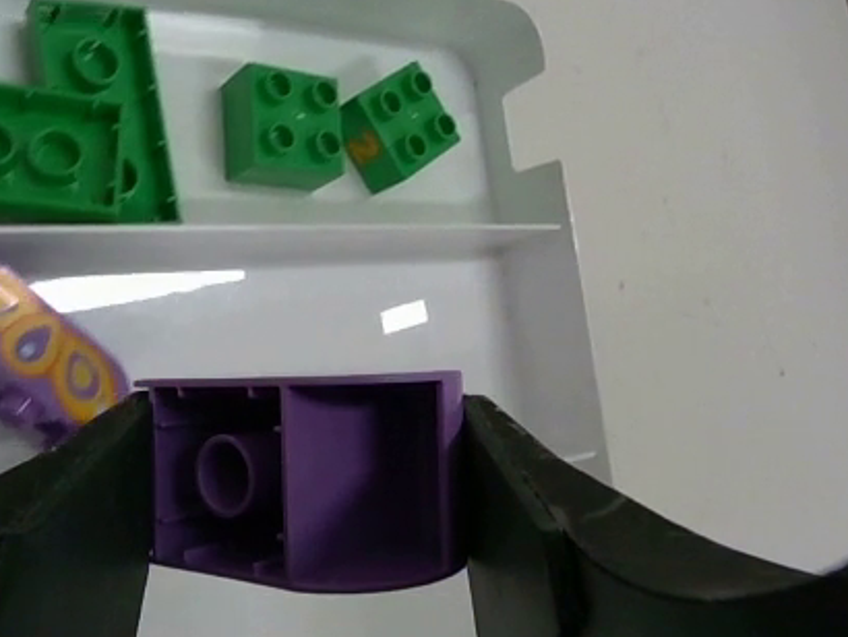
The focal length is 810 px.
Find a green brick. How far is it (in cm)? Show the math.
Position in the image: (282, 120)
Edges: (279, 69), (285, 187)
Apparent size = √((285 − 279)² + (187 − 69)²) = 118 px
True size ≈ 3.5 cm
Distance from the camera = focal length × true size ÷ apparent size = 810 × 3.5 ÷ 118 = 24.0 cm
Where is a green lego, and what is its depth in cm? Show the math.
Position in the image: (398, 120)
Edges: (373, 87), (419, 167)
Apparent size = √((419 − 373)² + (167 − 87)²) = 92 px
True size ≈ 3.0 cm
Distance from the camera = focal length × true size ÷ apparent size = 810 × 3.0 ÷ 92 = 26.4 cm
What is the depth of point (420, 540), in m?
0.128
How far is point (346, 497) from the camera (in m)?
0.125
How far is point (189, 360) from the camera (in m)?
0.235
